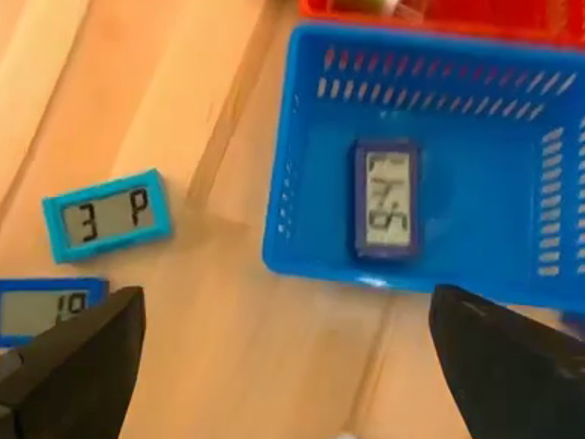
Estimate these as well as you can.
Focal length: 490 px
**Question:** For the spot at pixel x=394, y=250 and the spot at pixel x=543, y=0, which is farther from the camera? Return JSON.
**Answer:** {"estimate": "spot at pixel x=543, y=0"}

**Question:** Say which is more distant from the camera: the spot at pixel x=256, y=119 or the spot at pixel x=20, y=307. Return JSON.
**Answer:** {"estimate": "spot at pixel x=256, y=119"}

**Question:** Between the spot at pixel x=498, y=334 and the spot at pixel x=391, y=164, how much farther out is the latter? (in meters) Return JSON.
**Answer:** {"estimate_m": 0.168}

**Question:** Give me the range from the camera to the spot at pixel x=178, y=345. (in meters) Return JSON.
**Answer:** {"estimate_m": 0.245}

